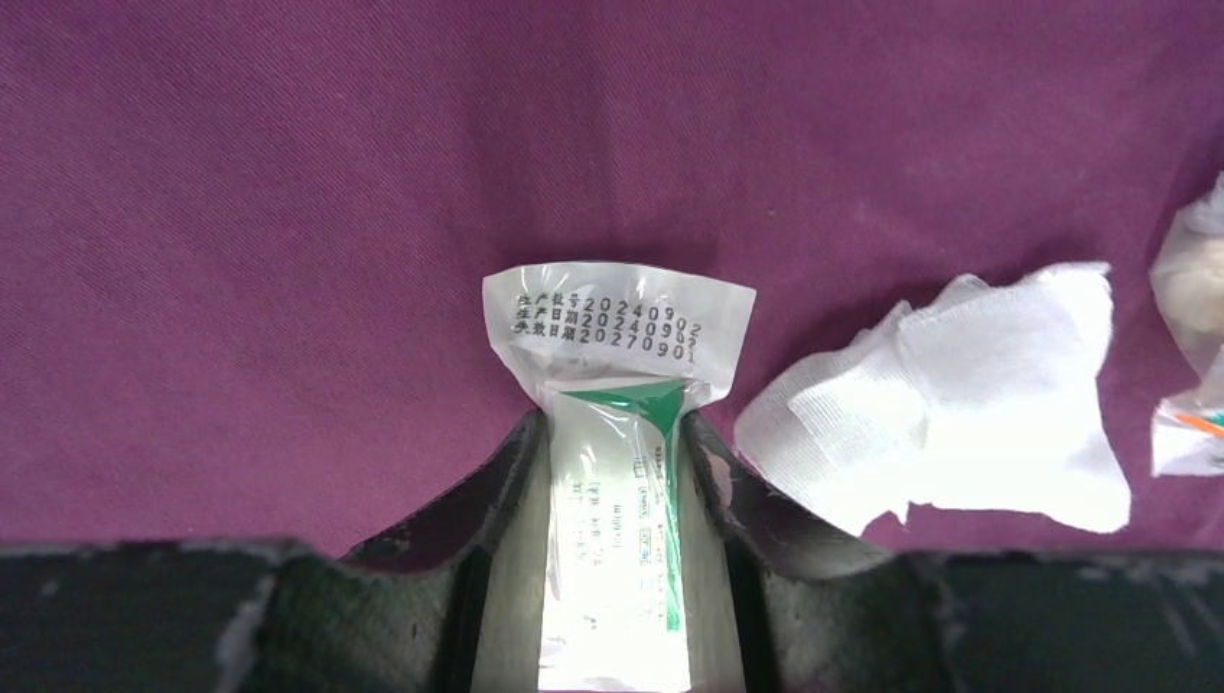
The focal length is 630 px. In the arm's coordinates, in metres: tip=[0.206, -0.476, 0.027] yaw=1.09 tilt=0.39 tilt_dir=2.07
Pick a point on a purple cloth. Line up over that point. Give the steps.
Purple cloth: at (286, 162)
Spot straight below the gripper: (613, 426)
Gap right in the picture ≈ -0.057 m
Gap up in the picture ≈ 0.065 m
Picture right, in the arm's axes = (cos(yaw), sin(yaw)) = (cos(1.09), sin(1.09)) = (0.462, 0.887)
Picture up, in the arm's axes = (-sin(yaw), cos(yaw)) = (-0.887, 0.462)
Move = gap right × picture right + gap up × picture up = -0.057 × (0.462, 0.887) + 0.065 × (-0.887, 0.462) = (-0.084, -0.021) m
Goal = tip + move = (0.206, -0.476) + (-0.084, -0.021) = (0.122, -0.497) m
Length of the move = √((-0.084)² + (-0.021)²) = 0.087 m
Lined up already (within 0.02 m)? 0.087 ≥ 0.02, so no
